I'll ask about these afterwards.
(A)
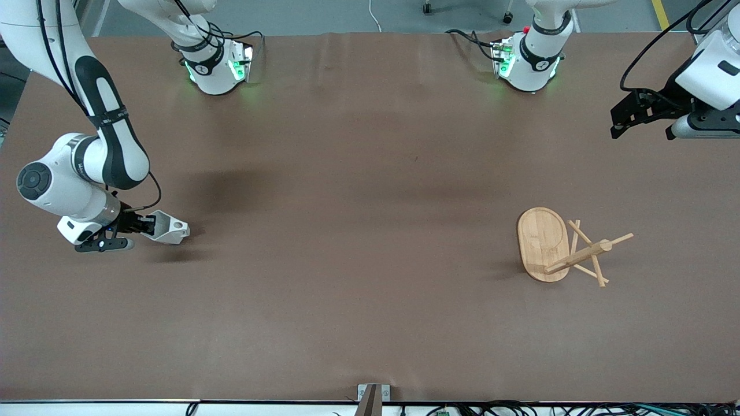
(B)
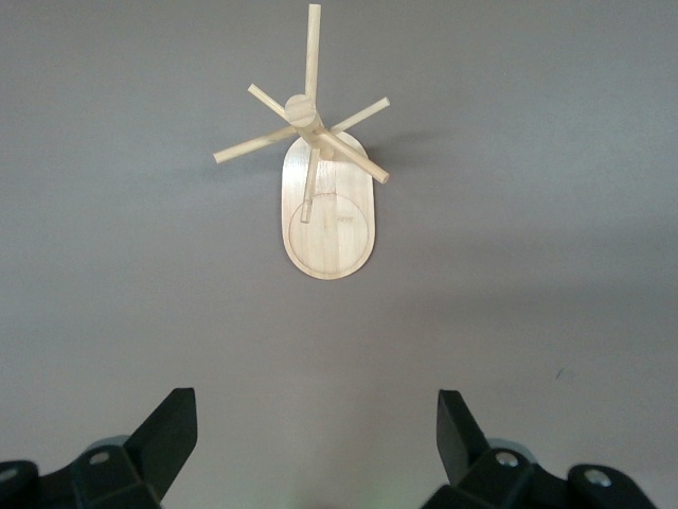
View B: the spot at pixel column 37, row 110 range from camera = 60.5 centimetres.
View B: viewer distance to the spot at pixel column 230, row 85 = 59.3 centimetres.
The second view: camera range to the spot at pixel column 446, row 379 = 64.8 centimetres.
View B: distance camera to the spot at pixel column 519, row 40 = 57.2 centimetres.
